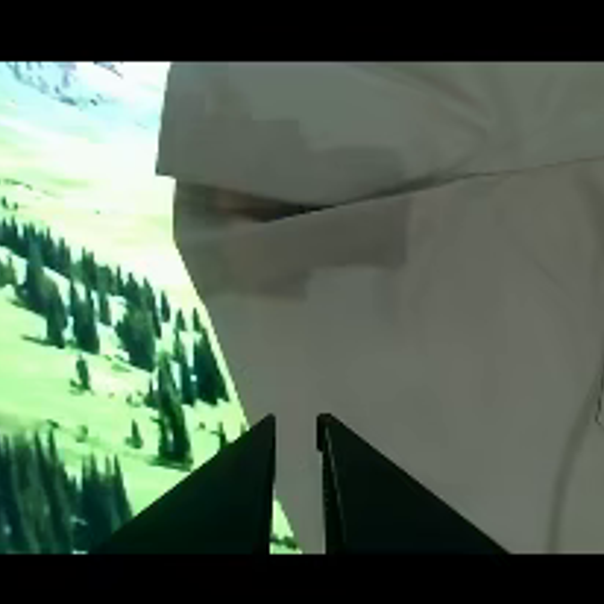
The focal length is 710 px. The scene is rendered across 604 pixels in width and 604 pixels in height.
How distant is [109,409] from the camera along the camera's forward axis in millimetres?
280

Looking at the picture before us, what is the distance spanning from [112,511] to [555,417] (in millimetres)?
186

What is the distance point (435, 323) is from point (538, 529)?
0.313ft

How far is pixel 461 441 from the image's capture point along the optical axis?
292mm

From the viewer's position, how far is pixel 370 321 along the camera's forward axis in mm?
289

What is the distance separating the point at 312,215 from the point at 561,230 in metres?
0.10

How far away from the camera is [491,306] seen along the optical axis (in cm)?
29.4

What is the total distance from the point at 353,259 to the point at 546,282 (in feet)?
0.27

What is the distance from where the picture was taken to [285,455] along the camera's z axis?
0.934 feet

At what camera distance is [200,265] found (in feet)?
0.93

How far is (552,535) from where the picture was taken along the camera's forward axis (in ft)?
0.96

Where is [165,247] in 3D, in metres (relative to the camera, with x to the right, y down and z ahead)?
(-0.055, -0.022, 0.285)

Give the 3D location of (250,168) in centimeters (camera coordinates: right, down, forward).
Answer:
(-2.0, -5.2, 27.7)

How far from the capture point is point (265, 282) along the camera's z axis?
0.29 meters

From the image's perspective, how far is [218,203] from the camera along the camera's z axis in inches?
11.23

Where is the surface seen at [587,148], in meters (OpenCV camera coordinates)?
(0.119, -0.064, 0.299)

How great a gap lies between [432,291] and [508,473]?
0.08 meters

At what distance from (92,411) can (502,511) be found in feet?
0.57
